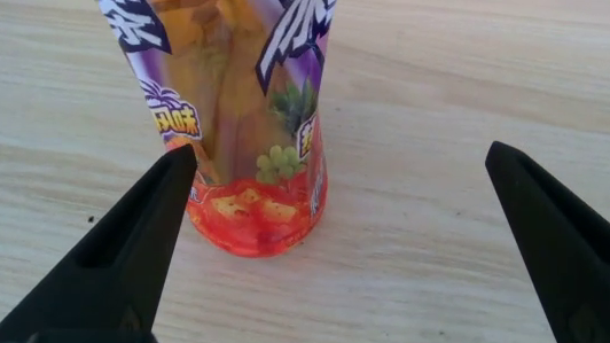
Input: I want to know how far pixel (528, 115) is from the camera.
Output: Roughly 24.2 centimeters from the viewpoint.
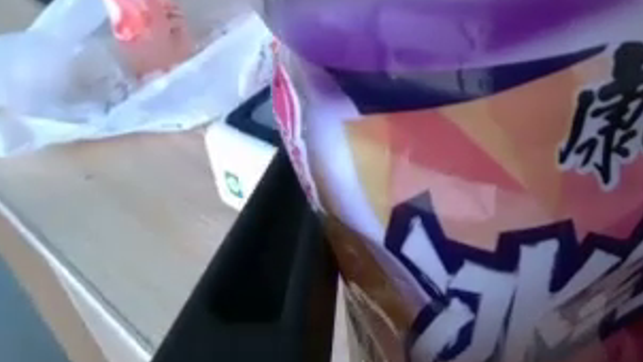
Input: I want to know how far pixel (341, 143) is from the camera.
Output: Roughly 7.7 centimeters from the viewpoint.
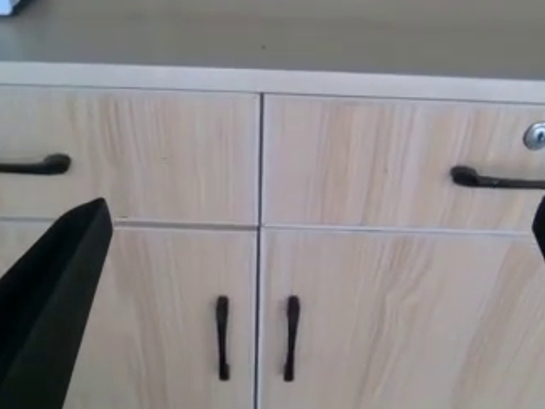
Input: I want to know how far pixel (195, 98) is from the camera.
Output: Roughly 43.4 centimeters from the viewpoint.
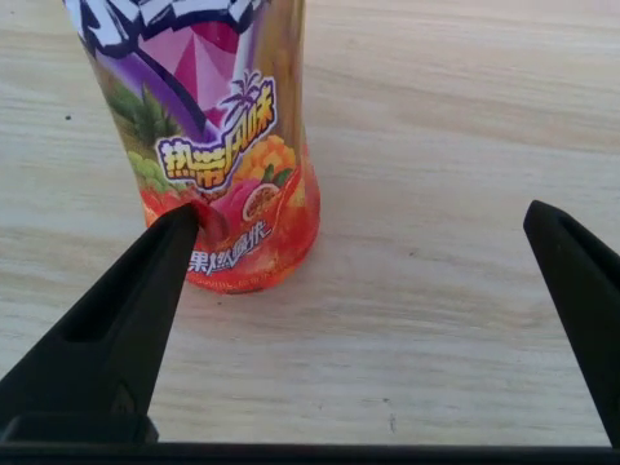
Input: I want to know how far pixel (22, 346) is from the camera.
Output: Roughly 16.4 centimeters from the viewpoint.
